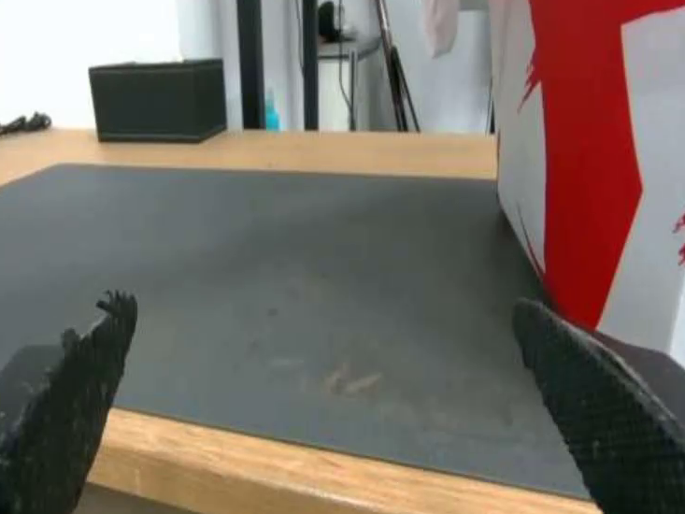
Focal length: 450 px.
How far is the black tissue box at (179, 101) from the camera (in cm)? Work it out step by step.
Physical span ~ 22.9 cm
Edges: (94, 105), (225, 99)
Apparent span = sqrt((225 - 94)**2 + (105 - 99)**2) = 131 px
Depth = focal length * physical span / apparent span = 450 * 22.9 / 131 = 78.7 cm
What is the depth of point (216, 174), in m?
0.598
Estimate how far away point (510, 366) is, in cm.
26.3
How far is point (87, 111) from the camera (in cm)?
95.5
